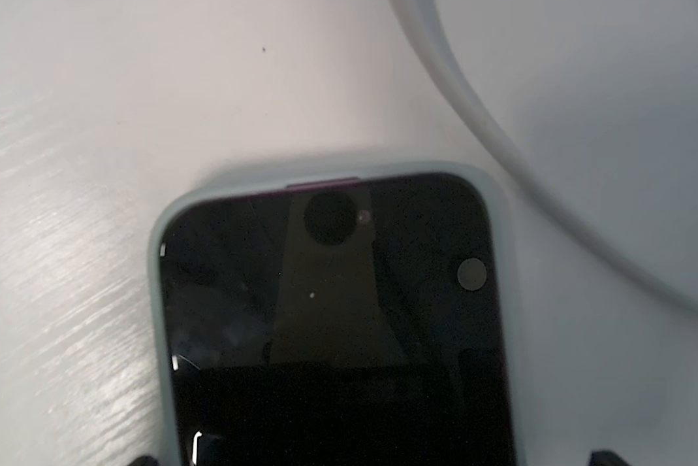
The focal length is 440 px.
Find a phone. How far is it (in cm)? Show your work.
Position in the image: (342, 459)
Edges: (162, 392), (508, 366)
Span in the image = sqrt((508 - 162)^2 + (392 - 366)^2) = 347 px
Physical span: about 7.1 cm
Depth = focal length * physical span / span in the image = 440 * 7.1 / 347 = 9.0 cm
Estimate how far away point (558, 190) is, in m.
0.104
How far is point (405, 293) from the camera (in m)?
0.092
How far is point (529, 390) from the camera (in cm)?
10.3
